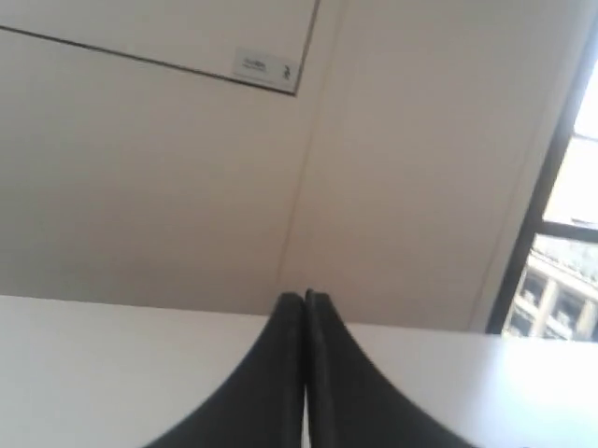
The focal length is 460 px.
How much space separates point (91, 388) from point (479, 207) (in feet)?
2.45

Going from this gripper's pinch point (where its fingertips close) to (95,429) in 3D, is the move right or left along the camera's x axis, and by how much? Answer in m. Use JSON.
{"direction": "left", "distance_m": 0.192}

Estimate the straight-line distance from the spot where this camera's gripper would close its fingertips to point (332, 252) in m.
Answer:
0.75

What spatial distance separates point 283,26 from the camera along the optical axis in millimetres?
744

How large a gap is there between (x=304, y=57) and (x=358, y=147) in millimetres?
181

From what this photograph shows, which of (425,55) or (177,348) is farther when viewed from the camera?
(425,55)

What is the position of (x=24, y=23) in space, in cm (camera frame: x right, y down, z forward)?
(-39.9, -26.3, 67.9)

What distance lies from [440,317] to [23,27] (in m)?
0.91

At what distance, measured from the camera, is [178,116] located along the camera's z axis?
750mm

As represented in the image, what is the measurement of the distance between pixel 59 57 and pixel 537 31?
0.81 m

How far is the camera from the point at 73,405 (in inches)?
18.39

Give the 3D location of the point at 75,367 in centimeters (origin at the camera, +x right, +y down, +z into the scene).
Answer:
(-25.4, 18.7, 53.1)

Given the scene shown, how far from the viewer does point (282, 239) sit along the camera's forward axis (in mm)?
839

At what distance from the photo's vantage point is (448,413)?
57.7 centimetres

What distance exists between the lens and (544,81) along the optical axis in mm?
873

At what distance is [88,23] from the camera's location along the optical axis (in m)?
0.70

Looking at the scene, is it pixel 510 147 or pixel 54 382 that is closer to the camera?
pixel 54 382

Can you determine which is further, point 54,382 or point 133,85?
point 133,85

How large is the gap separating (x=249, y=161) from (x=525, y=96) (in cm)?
53.2

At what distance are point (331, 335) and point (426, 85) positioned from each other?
796mm

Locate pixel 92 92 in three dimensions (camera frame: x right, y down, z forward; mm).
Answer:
(-319, -172, 721)

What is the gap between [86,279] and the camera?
0.79 m

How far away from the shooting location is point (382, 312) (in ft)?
3.06

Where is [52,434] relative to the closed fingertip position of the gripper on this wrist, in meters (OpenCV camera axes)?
(-0.225, 0.179, 0.304)

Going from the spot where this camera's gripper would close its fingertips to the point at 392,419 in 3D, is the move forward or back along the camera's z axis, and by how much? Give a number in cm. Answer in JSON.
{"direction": "back", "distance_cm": 5.4}
